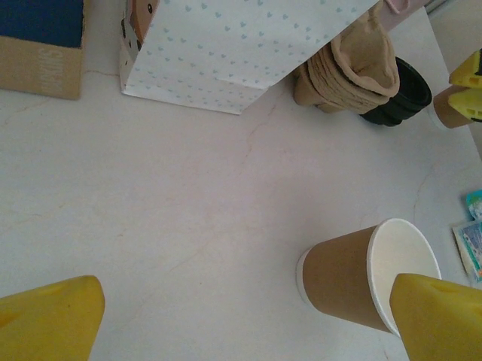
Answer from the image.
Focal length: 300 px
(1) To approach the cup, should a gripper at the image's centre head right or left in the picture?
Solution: Right
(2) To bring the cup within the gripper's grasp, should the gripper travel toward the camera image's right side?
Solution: Yes
